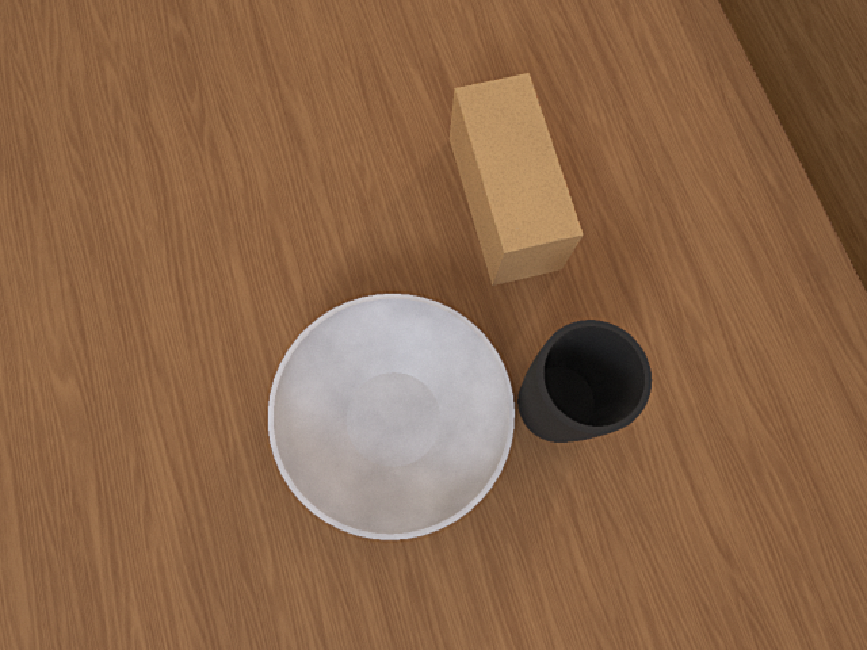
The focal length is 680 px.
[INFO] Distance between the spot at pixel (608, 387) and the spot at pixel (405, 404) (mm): 154 mm
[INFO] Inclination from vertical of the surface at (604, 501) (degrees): 90 degrees
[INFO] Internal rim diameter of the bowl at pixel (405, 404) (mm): 167 mm
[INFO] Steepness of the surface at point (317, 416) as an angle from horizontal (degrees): 31 degrees
